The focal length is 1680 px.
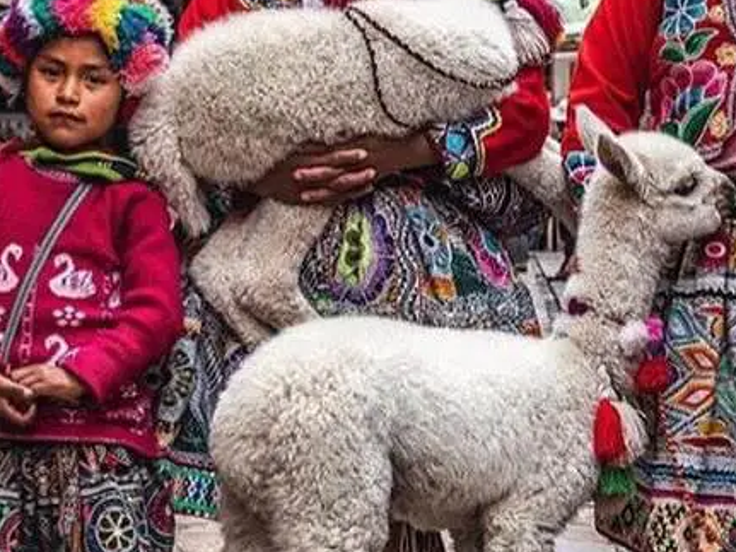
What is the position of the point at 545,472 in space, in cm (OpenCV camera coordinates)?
(29, 32, 275)

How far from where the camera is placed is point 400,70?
9.52 ft

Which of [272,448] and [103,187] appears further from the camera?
[103,187]

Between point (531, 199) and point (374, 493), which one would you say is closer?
point (374, 493)

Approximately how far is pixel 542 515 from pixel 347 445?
0.35 meters

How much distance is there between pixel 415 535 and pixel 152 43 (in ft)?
3.41

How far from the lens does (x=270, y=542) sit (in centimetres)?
283

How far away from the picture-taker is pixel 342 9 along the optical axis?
9.91ft

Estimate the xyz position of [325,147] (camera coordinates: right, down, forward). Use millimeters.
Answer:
(-74, -224, 2950)

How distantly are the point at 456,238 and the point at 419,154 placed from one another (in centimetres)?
18

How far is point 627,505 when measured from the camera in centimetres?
318

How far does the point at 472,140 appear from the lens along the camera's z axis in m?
2.98

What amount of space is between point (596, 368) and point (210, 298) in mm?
706

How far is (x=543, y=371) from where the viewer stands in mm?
2804

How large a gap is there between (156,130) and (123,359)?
41 cm

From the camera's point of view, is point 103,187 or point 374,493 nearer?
point 374,493

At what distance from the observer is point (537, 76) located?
3097 millimetres

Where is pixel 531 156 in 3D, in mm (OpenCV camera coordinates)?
(302, -221, 3094)

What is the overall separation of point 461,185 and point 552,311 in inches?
306

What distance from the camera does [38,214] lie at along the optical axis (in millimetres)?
3138

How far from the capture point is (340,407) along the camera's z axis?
2636mm
